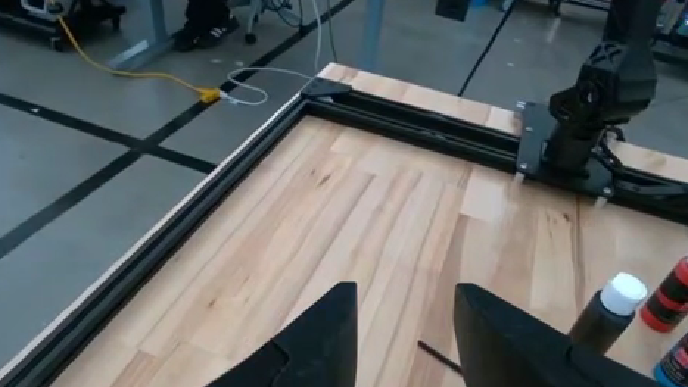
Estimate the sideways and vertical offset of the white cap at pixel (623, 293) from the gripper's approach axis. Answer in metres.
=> 0.187 m right, 0.118 m down.
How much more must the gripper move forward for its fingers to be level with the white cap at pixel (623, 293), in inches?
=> ~9.0 in.
